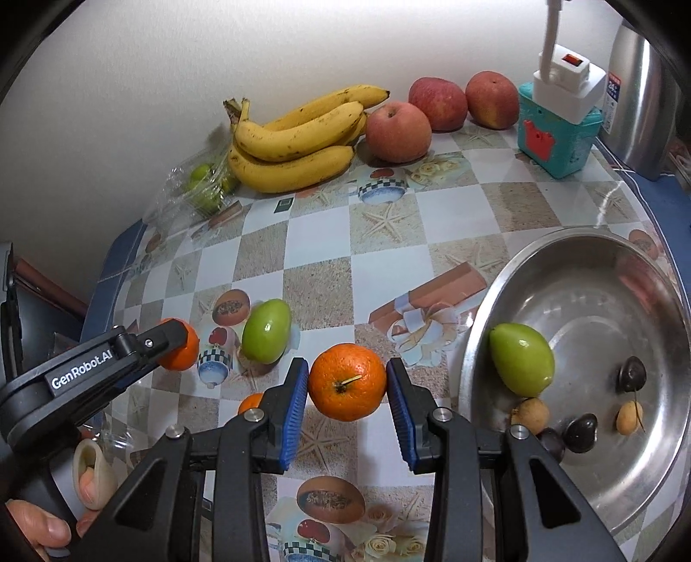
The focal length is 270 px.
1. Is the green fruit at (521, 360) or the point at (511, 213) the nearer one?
the green fruit at (521, 360)
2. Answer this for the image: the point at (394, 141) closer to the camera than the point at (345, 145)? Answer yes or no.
yes
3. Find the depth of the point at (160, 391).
about 9.8 inches
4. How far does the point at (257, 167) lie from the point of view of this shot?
about 11.4 inches
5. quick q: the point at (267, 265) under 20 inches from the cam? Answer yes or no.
yes
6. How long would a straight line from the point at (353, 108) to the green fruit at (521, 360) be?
about 11.2 inches
